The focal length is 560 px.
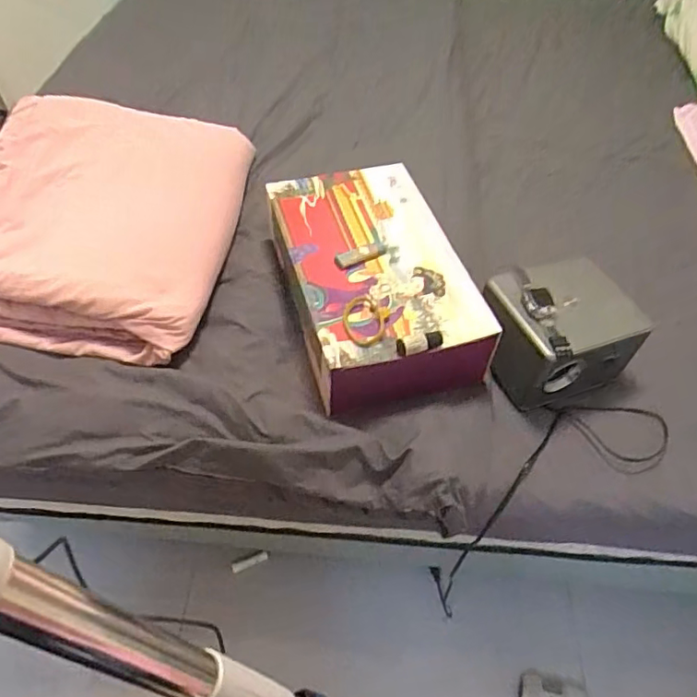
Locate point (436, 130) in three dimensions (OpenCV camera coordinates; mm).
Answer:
(235, -582, 1494)

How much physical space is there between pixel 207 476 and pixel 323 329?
0.857ft

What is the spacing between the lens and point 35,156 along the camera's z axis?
37.35 inches

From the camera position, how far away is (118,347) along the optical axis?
0.810m

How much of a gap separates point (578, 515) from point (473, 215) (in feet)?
2.368

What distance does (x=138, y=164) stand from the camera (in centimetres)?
97.8

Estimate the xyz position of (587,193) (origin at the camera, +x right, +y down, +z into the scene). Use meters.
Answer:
(0.543, -0.353, 1.271)

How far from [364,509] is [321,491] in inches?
2.49

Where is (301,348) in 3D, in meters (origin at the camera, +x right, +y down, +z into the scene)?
(-0.072, -0.001, 0.864)

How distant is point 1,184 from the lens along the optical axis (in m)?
0.904

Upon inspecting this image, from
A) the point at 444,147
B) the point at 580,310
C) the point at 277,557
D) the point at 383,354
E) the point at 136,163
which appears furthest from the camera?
the point at 444,147

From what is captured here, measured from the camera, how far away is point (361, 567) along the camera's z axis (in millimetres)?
1170

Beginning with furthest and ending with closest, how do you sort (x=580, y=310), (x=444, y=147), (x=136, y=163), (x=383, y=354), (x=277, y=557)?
(x=444, y=147)
(x=277, y=557)
(x=136, y=163)
(x=580, y=310)
(x=383, y=354)

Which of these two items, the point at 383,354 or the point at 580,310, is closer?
the point at 383,354

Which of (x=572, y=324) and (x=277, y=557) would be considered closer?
(x=572, y=324)

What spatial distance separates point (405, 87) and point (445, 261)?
32.80 inches

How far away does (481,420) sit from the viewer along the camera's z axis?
0.804 meters

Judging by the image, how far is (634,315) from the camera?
817mm

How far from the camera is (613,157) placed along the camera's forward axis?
1311 mm

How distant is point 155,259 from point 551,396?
2.111 feet

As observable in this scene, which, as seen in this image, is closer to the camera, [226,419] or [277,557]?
[226,419]

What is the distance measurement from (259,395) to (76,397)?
0.809ft

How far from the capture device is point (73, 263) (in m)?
0.835
